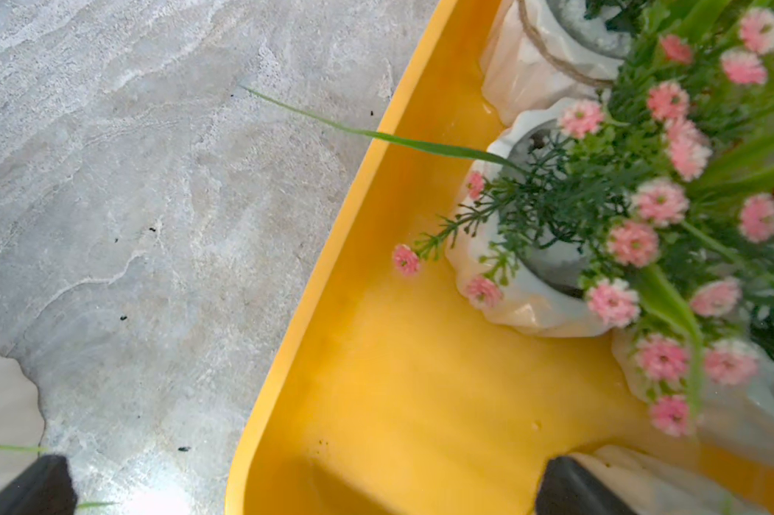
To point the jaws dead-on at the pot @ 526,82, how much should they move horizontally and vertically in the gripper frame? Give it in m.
0.106 m to the right, 0.026 m up

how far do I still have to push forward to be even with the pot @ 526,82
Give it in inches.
7.4 in

